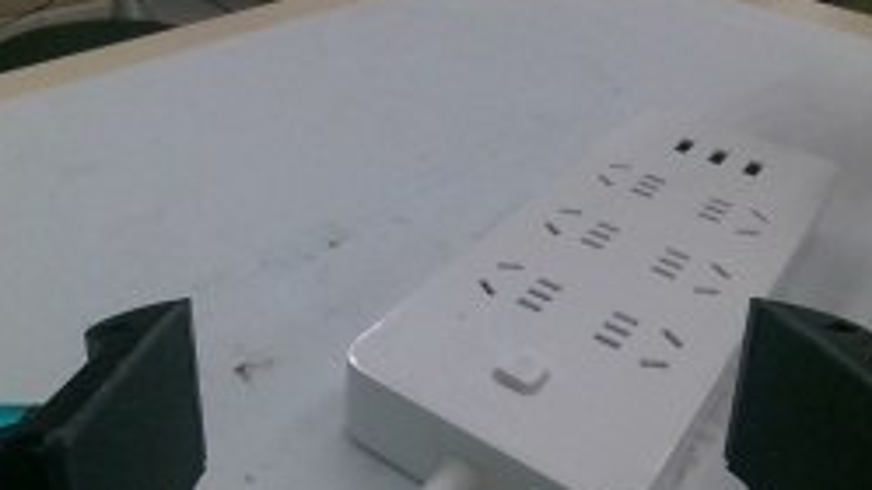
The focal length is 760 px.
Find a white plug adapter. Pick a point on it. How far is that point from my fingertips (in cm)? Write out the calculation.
Where the fingertips would meet: pixel (464, 389), depth ≈ 11.4 cm
White plug adapter: pixel (541, 369), depth ≈ 20.1 cm
Ahead = object depth - fingertip depth = 20.1 - 11.4 = 8.7 cm
Right of the fingertips ≈ 2.8 cm
Down from the fingertips ≈ 0.0 cm
Distance = √(ahead² + right² + down²) = √(8.7² + 2.8² + 0.0²) = 9.1 cm
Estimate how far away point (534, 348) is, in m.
0.212
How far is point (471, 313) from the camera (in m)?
0.222
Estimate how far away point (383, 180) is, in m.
0.336
